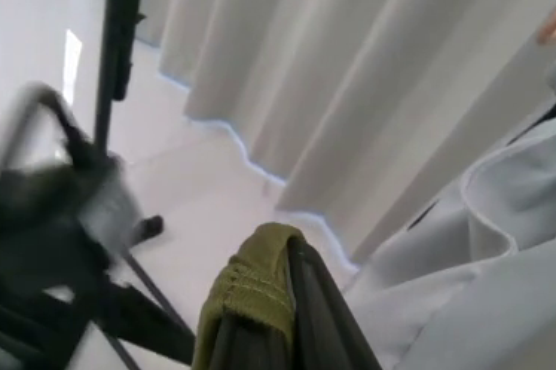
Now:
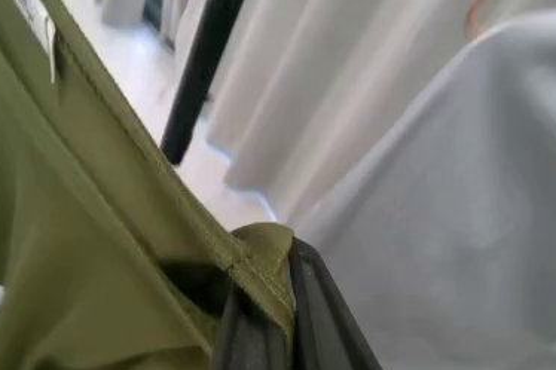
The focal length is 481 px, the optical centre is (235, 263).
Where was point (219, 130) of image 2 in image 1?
[171, 59]
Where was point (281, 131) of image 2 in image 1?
[239, 49]
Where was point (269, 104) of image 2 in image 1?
[222, 20]
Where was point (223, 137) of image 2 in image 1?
[177, 67]
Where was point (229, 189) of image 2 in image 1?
[193, 120]
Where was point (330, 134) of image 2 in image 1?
[291, 45]
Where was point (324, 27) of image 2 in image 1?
out of view
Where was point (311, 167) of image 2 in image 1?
[275, 85]
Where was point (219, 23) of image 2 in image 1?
out of view
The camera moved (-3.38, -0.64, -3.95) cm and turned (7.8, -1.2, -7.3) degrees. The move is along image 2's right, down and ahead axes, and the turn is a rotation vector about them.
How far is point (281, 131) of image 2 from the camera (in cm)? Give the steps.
Match in image 1: (239, 49)
Lens distortion: small
Without the rotation = (239, 49) rotated by (-7.8, 1.2, 7.3) degrees = (270, 126)
Parallax in x = 270 - 281 = -11 px
Pixels from centre = 270 - 235 = 35 px
Depth = (focal length · move right - pixels from centre · move ahead) / parallax = (481 · (-3.38) - 35 · (-3.95)) / (-11) = (-1625.78 - (-138.25)) / (-11) = -1487.53 / (-11) = 135.2 cm
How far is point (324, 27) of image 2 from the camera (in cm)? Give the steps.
Match in image 1: out of view, so can't triangulate
Depth by eye ≈ 116.9 cm
